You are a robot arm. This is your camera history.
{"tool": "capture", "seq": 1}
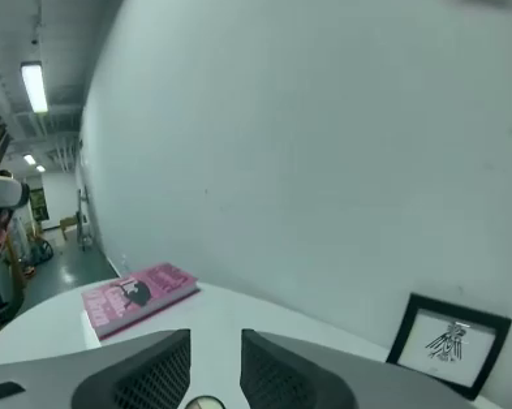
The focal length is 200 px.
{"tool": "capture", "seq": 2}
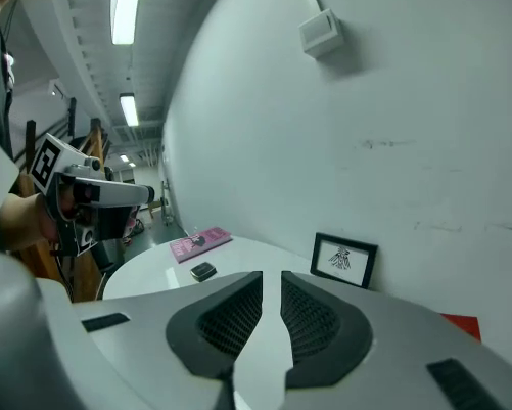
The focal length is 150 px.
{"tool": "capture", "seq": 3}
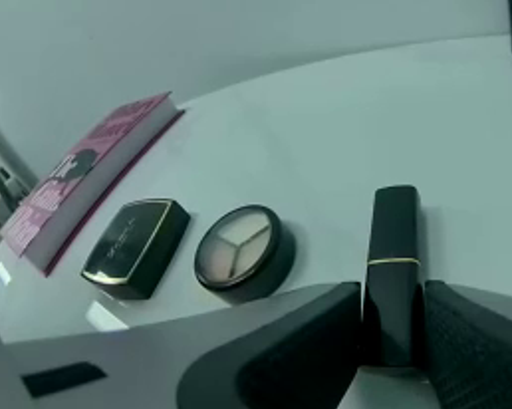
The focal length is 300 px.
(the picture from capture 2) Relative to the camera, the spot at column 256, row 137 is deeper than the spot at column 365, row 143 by 0.261 m.
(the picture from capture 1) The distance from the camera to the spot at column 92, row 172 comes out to 1.835 m.
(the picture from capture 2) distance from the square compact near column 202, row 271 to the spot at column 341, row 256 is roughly 0.388 m
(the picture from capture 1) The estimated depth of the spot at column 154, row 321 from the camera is 0.298 m.
